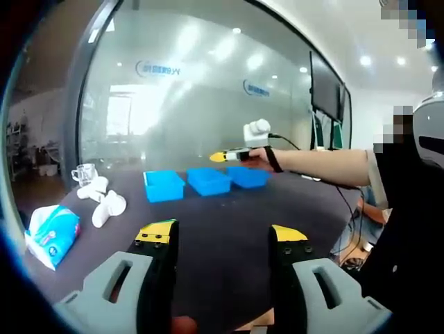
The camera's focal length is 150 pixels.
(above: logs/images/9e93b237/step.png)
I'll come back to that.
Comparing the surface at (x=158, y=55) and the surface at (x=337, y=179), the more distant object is the surface at (x=158, y=55).
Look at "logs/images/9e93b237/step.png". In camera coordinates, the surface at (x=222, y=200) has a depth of 17.2in.
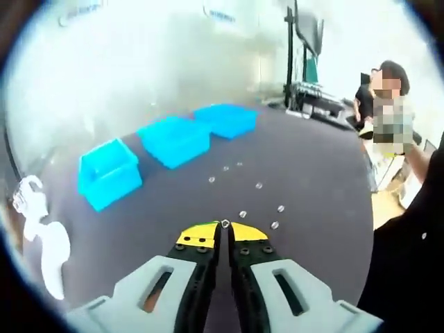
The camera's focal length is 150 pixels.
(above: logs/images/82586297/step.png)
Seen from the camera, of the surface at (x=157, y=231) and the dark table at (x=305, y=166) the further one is the dark table at (x=305, y=166).
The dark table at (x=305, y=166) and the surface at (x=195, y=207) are 9.1in apart.
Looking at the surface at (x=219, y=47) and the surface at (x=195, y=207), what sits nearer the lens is the surface at (x=195, y=207).
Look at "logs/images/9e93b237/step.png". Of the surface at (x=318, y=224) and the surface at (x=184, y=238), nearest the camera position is the surface at (x=184, y=238).
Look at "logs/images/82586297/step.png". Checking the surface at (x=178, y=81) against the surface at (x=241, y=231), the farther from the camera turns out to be the surface at (x=178, y=81).
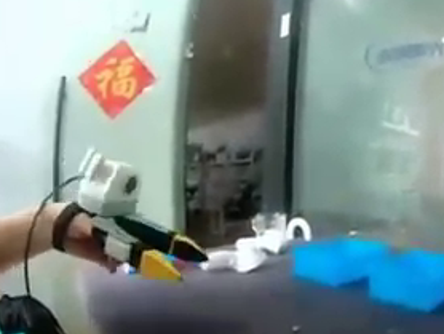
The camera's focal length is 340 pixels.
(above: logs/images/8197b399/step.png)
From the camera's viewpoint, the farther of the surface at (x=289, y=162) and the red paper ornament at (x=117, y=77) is the red paper ornament at (x=117, y=77).
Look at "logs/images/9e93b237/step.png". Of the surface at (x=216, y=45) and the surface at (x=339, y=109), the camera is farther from the surface at (x=339, y=109).
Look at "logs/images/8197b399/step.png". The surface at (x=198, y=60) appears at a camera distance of 75.1in.
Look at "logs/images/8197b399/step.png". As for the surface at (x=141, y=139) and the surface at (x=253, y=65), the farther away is the surface at (x=141, y=139).
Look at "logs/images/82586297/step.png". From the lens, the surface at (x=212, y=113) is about 19.1in away.
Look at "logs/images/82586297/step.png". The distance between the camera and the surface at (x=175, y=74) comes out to 19.8in.
